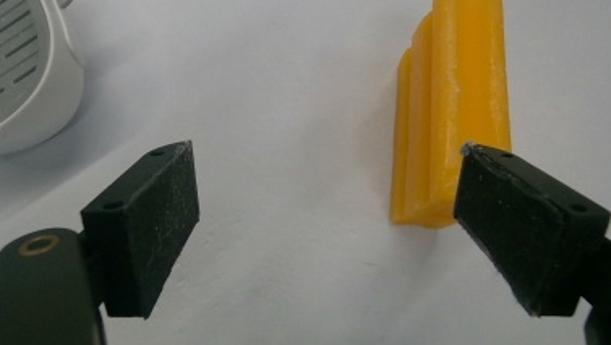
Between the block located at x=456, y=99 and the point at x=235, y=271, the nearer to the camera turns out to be the block located at x=456, y=99.
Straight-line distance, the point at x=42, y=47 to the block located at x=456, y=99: 0.184 metres.
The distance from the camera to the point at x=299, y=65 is 0.225 metres.
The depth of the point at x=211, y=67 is 0.221 metres.
